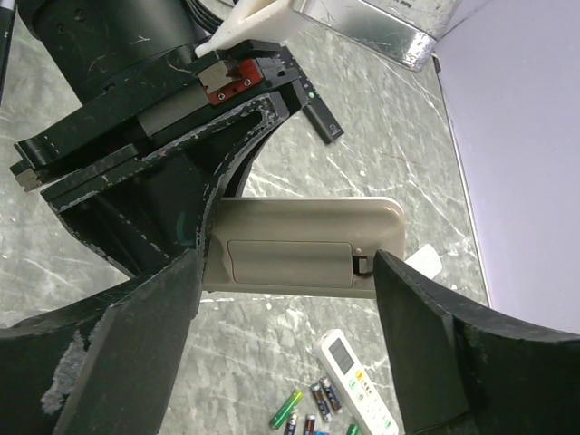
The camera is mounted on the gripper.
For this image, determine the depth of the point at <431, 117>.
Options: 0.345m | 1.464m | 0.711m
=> 0.711m
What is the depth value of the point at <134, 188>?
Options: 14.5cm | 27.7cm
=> 14.5cm
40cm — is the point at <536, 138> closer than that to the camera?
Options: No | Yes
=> No
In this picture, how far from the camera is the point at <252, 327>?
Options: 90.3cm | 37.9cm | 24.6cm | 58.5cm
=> 37.9cm
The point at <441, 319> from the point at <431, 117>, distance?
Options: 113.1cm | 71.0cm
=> 71.0cm
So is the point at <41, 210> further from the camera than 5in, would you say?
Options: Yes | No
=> Yes
